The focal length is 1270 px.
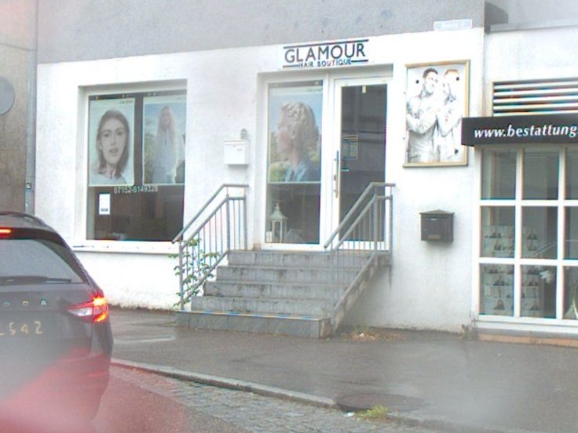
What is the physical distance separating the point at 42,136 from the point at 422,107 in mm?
6655

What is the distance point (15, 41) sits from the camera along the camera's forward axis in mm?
23224

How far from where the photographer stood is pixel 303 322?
1521 cm

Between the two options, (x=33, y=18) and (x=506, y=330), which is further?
(x=33, y=18)

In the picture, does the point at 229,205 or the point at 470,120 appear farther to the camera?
the point at 229,205

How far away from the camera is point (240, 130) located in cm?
1784

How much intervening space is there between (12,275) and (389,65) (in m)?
9.51

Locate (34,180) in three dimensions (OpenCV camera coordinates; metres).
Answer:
(-3.95, -0.54, 19.57)

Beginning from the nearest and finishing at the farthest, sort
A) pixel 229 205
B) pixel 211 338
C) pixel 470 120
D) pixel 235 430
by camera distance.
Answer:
pixel 235 430, pixel 211 338, pixel 470 120, pixel 229 205

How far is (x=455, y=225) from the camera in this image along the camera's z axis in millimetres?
15996

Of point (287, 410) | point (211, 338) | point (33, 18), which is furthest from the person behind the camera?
point (33, 18)

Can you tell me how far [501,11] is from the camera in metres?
16.2

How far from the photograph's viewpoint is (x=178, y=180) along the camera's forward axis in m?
18.8

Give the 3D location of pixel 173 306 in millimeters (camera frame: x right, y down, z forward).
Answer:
(-1675, 1251, 18407)

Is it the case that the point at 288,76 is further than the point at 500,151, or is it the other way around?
the point at 288,76

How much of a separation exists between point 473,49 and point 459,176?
152cm

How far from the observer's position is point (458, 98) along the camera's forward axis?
16067mm

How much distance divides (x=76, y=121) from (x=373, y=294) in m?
5.79

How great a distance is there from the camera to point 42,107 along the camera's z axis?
19897 millimetres

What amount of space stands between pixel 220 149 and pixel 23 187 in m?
6.85

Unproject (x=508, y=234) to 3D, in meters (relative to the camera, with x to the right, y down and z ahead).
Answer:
(2.70, 0.21, 15.71)

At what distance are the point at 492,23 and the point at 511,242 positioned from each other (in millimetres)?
2598

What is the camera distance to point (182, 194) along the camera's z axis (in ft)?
60.4
